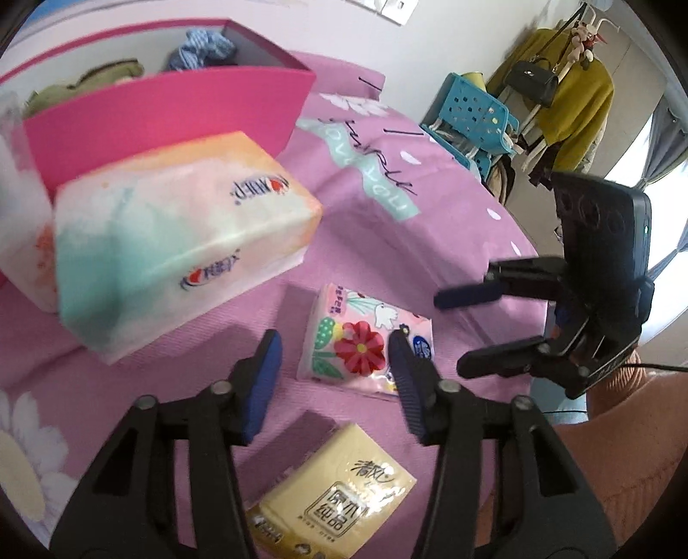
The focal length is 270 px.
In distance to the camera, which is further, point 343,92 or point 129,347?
point 343,92

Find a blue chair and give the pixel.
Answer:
[472,116]

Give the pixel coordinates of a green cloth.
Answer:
(86, 81)

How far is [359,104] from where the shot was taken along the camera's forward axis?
390 mm

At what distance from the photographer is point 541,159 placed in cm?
75.1

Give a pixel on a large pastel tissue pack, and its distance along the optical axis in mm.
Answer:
(181,241), 88 mm

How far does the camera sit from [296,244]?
139 millimetres

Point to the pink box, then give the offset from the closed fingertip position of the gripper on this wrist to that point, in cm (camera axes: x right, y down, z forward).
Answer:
(172,112), offset (-8.6, -12.0, -2.9)

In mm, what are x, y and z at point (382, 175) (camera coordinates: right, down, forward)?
(52, -106, 272)

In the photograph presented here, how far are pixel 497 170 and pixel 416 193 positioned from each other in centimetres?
95.9

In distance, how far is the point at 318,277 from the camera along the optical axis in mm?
170

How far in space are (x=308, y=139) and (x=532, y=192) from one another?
4.592 feet

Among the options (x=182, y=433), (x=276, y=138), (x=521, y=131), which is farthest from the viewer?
(x=521, y=131)

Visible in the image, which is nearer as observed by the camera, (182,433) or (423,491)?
(182,433)

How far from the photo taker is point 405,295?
7.57 inches

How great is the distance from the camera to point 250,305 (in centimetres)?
14.3

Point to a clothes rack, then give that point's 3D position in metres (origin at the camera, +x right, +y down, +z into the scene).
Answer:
[531,116], at (0.771, -0.613, 0.683)

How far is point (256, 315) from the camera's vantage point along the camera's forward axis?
0.141 meters

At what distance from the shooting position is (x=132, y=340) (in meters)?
0.094

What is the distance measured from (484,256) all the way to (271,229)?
10.34 inches

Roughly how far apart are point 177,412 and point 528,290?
0.181 meters

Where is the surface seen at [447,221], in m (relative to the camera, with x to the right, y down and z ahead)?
(0.130, -0.058, 0.281)

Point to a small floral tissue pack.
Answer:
(366, 339)
